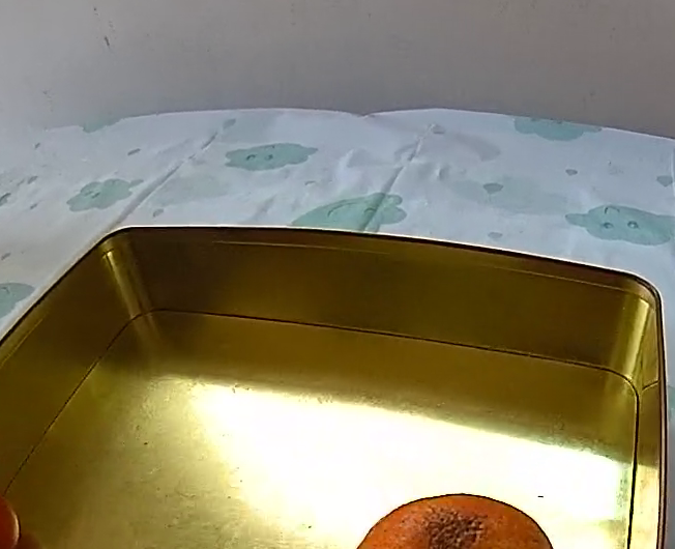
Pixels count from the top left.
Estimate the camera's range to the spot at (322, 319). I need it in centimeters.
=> ~27 centimeters.
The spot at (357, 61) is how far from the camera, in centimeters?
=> ~61 centimeters.
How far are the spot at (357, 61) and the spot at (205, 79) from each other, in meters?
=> ~0.18 meters.
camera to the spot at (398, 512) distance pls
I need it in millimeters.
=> ~106 millimeters.
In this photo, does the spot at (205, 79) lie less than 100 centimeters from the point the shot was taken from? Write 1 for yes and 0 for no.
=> 1
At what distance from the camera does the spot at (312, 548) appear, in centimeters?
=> ~19 centimeters.
